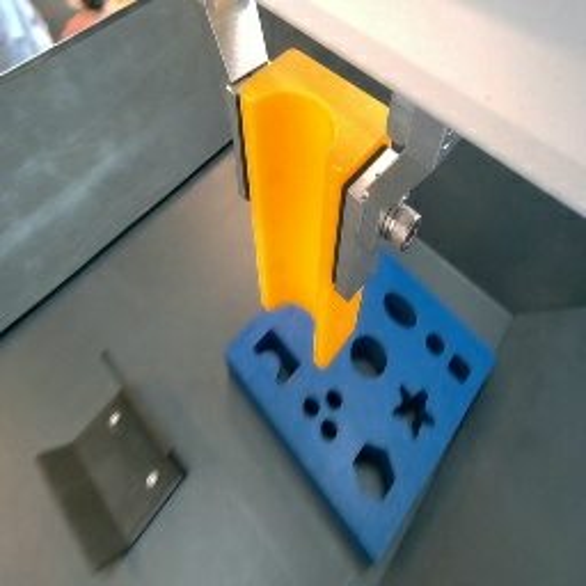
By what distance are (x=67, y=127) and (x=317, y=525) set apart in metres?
0.53

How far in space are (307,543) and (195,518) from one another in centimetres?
12.4

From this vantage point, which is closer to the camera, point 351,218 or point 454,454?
point 351,218

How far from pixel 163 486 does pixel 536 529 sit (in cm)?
36.5

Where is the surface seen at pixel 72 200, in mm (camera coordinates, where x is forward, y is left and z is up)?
(516, 312, 101)

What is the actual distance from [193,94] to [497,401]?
0.57m

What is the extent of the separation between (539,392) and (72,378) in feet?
1.83

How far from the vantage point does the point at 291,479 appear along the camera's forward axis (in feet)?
1.33

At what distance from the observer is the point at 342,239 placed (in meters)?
0.12

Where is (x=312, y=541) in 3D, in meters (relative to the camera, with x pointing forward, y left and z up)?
(0.381, -0.028, -0.200)

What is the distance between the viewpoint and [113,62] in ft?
1.79

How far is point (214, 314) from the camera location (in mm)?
497

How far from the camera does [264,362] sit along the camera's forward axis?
0.41 m

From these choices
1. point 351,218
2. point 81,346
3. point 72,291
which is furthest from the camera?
point 72,291

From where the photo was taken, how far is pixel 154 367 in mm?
464

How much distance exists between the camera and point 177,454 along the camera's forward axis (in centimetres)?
41.6

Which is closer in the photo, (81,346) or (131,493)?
(131,493)

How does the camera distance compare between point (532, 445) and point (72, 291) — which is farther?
point (72, 291)

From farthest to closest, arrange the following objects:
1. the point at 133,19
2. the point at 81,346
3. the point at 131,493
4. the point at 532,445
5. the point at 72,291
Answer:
the point at 133,19 > the point at 72,291 > the point at 81,346 > the point at 131,493 > the point at 532,445

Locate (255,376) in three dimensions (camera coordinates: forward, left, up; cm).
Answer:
(40.5, 3.5, -7.1)

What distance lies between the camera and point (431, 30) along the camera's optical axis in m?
0.07

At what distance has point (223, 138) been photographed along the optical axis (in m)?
0.63

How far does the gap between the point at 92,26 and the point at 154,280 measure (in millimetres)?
305
